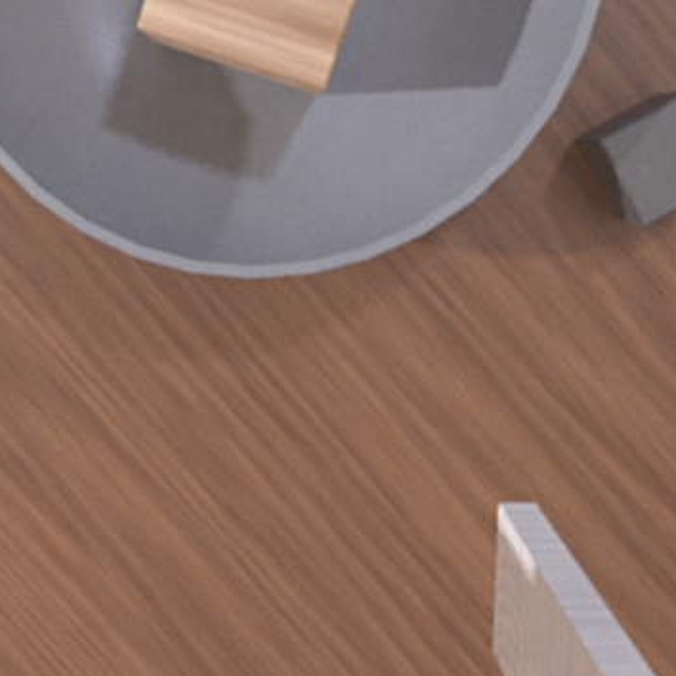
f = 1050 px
What two moves in the plane at right angles to the fingers would put the TCP in line with the bowl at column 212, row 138 in centimetres?
Answer:
0.7 cm to the left, 5.3 cm up.
Is the target, the cube at column 654, row 157, left or right of where the fingers are?
Answer:
Right.
Advance the TCP 9 cm along its approach direction: would it remain short of the bowl? Answer yes or no.
Answer:
Yes.
For point column 583, row 520, what's the left/right correction for the gripper in centimetres?
Answer:
10.2 cm to the right.
Do you know how far the fingertips are from point column 543, row 144 in centimetres?
Answer:
18.7 cm.
